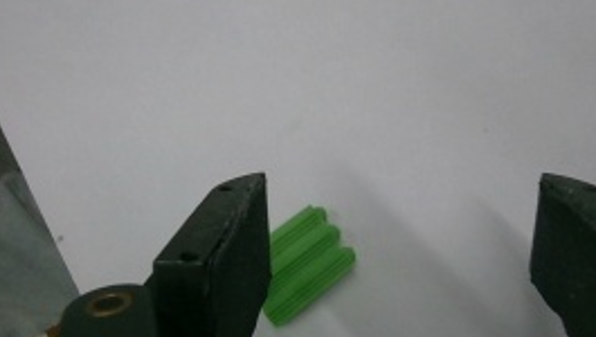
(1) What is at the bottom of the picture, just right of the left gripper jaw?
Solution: Green ribbed plastic pieces
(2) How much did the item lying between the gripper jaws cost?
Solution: Can't tell from the photo
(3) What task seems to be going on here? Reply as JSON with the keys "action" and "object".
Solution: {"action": "pick up", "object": "green ribbed plastic pieces"}
(4) hey which is further back, pixel (x=372, y=315) or pixel (x=450, y=102)
Solution: Pixel (x=450, y=102)
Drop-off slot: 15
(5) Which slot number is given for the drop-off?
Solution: The drop-off slot is number 15.
